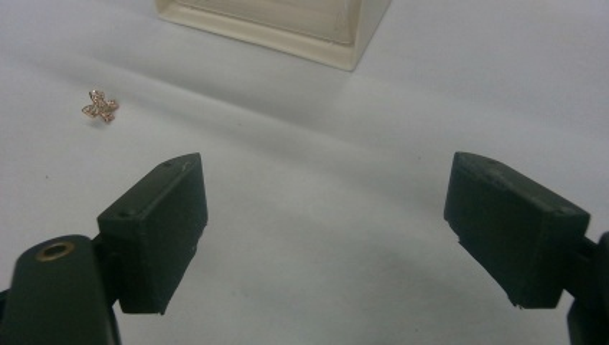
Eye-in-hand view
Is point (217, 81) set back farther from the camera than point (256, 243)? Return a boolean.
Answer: true
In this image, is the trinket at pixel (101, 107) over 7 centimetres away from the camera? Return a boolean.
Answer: true
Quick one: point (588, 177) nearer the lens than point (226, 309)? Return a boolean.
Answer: false
